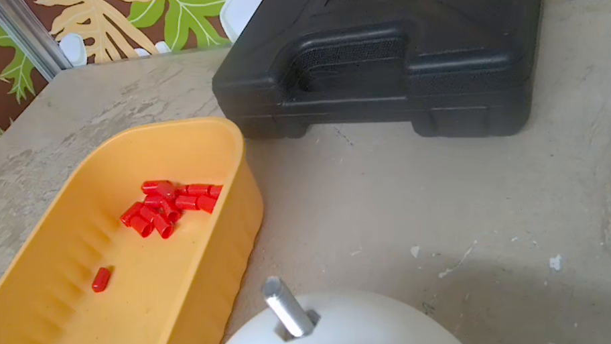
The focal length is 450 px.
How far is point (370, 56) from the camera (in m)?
0.323
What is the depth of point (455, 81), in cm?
27.4
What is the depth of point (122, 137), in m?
0.372
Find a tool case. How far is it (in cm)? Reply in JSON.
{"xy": [392, 29], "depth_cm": 31.0}
